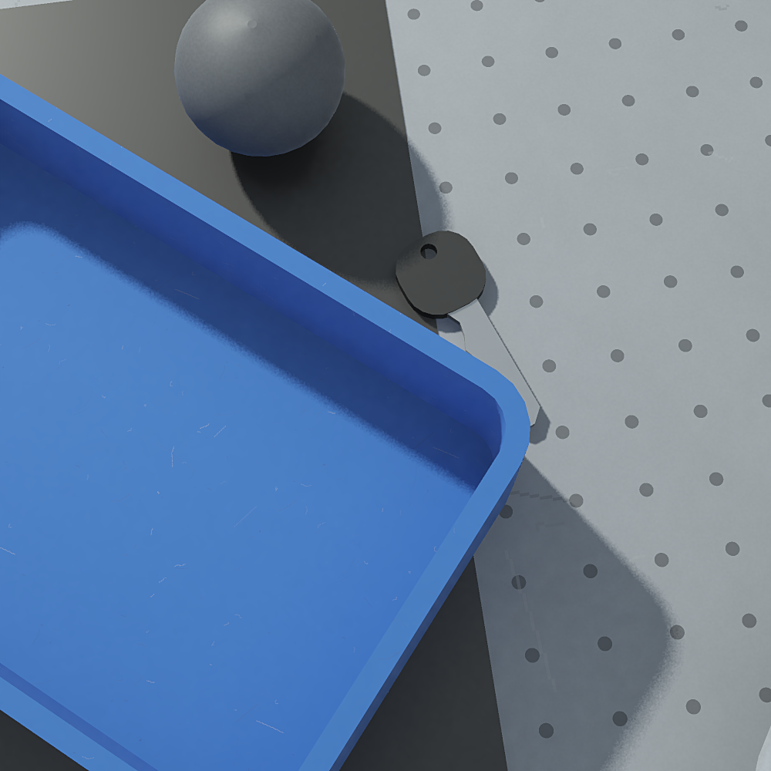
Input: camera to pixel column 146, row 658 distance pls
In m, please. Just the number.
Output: 0.300
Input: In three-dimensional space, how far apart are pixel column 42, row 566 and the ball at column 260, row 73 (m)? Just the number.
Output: 0.119
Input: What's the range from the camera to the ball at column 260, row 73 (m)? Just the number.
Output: 0.304
